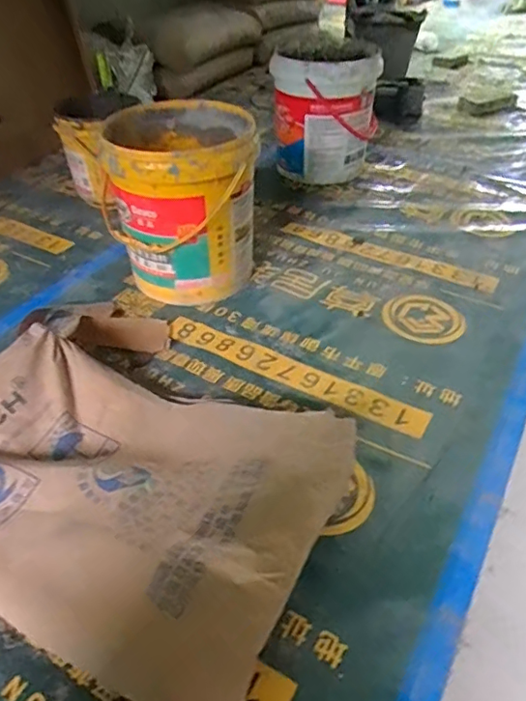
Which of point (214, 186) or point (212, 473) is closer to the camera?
point (212, 473)

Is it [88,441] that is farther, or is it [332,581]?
[88,441]

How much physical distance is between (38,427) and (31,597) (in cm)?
29.3

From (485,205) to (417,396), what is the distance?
822 millimetres

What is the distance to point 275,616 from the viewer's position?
552mm

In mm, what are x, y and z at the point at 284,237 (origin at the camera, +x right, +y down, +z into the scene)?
(57, -300, 1425)

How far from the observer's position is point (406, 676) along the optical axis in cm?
63.6

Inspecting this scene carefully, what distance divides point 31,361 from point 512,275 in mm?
1054

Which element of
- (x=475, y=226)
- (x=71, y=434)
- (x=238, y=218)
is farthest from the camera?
(x=475, y=226)

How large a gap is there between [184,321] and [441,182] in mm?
1002

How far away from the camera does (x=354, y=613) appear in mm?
691

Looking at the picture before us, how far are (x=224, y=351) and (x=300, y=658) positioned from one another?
1.894 feet

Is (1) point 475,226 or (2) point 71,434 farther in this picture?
(1) point 475,226

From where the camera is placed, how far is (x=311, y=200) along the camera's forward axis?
1.59 m

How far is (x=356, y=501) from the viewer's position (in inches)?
31.82

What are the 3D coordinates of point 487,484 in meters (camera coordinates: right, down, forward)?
(0.347, 0.207, 0.834)

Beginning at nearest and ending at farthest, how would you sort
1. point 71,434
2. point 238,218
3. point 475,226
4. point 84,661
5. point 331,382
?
1. point 84,661
2. point 71,434
3. point 331,382
4. point 238,218
5. point 475,226

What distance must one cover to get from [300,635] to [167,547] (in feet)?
0.67

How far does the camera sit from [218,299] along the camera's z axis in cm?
120.2

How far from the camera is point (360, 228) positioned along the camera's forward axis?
4.680 feet

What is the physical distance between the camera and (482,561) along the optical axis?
0.74 meters

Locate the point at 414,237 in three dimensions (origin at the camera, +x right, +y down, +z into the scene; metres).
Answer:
(0.395, -0.297, 1.410)

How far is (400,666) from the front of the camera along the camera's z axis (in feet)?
2.11
